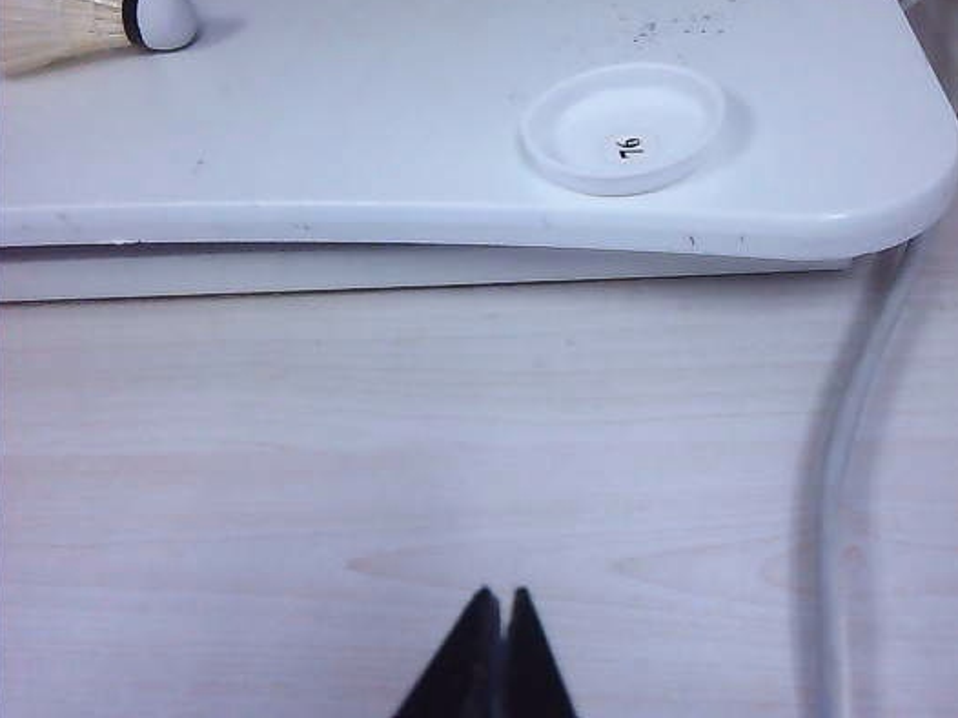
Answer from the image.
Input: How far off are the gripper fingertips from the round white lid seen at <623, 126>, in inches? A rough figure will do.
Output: 8in
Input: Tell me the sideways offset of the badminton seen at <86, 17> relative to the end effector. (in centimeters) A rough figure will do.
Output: 20cm to the left
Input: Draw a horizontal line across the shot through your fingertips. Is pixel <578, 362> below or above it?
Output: Above
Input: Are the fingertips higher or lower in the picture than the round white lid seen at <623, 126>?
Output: Lower
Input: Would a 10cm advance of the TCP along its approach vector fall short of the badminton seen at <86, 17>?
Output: Yes
